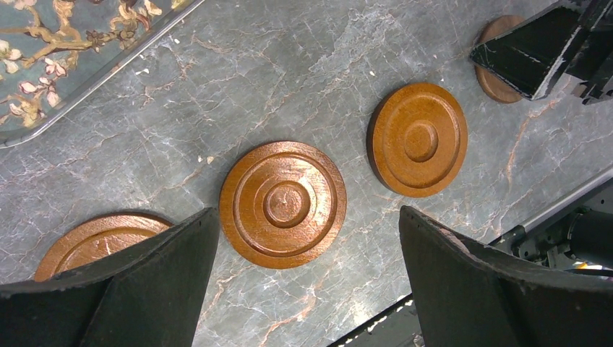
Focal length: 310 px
range to the orange coaster at (107,234) from gripper tips (centimeters): 16.5
closest to fingertips between the floral rectangular tray at (69,39) and the darker brown coaster at (284,195): darker brown coaster
